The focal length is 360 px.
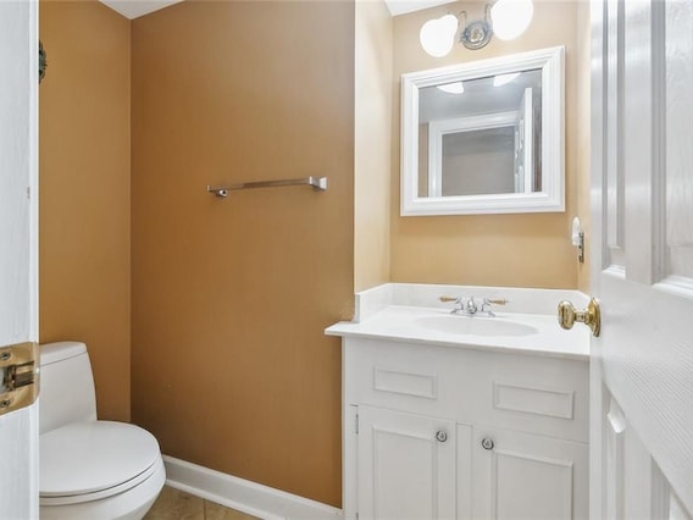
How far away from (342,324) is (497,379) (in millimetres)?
535

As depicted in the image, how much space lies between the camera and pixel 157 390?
67.2 inches

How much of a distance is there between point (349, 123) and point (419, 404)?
3.28ft

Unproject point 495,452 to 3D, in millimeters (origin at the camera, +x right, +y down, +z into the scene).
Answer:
(432, 556, 1064)

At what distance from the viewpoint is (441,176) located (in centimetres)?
164

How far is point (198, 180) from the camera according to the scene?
1.62 m

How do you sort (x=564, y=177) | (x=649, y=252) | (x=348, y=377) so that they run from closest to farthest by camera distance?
(x=649, y=252) < (x=348, y=377) < (x=564, y=177)

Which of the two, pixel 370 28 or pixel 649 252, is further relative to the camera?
pixel 370 28

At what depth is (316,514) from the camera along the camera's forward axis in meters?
1.39

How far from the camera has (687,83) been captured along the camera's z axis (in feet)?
1.06

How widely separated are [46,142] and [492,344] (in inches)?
71.5

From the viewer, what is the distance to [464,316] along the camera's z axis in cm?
147

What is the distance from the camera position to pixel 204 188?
5.28 ft

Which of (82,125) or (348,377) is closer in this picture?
(348,377)

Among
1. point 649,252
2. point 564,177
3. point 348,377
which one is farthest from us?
point 564,177

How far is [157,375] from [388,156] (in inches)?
59.1

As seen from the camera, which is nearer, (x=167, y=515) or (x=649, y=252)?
(x=649, y=252)

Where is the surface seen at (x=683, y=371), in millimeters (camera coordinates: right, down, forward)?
(298, 99, 329)

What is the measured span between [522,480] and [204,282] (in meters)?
1.37

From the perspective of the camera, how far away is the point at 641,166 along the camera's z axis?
43cm

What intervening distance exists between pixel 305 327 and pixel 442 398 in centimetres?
57

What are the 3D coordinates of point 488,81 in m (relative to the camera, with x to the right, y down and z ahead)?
(0.61, -0.76, 1.57)

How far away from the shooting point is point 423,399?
1.14 m
